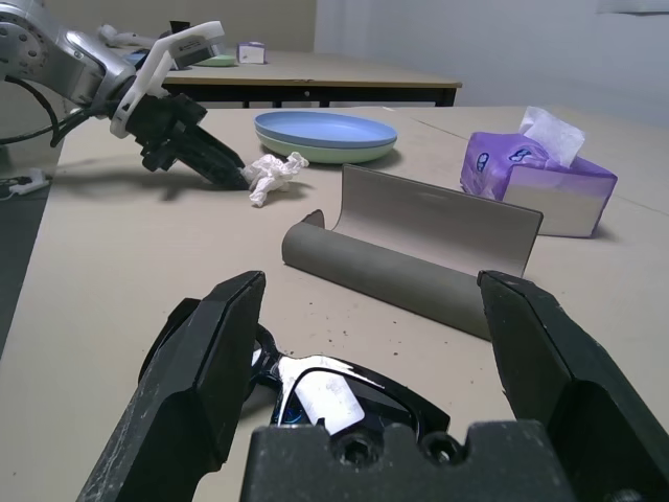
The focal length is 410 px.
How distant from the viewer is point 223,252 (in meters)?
0.292

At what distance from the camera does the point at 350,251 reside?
0.265m

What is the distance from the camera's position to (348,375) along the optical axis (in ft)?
0.553

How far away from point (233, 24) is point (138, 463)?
8.886 ft

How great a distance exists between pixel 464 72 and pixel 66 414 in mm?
2015

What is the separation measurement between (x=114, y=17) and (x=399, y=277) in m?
2.449

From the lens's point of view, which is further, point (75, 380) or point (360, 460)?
point (75, 380)

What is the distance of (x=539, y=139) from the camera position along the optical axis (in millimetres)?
384

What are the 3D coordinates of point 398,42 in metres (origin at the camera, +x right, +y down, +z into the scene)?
(0.366, -1.091, 2.175)

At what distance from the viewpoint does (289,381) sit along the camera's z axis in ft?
0.559

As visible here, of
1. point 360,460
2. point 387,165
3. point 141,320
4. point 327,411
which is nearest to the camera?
point 360,460

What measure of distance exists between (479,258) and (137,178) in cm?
32.5

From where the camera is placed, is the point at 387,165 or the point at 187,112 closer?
the point at 187,112

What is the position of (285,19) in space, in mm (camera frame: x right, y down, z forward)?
(-266, -1392, 2495)

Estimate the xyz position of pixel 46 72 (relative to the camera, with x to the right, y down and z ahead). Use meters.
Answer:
(-0.242, -0.150, 0.349)

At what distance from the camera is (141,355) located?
19.9 cm

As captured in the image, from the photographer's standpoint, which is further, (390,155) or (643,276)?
(390,155)

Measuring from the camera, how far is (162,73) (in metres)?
0.363

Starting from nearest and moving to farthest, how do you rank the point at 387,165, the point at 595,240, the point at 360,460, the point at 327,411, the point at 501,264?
the point at 360,460 < the point at 327,411 < the point at 501,264 < the point at 595,240 < the point at 387,165

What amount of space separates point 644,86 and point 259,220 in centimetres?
141.9

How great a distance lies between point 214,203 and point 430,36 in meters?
1.975

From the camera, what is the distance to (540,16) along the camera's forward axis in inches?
58.02

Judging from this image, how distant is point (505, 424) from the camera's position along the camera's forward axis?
0.062 m
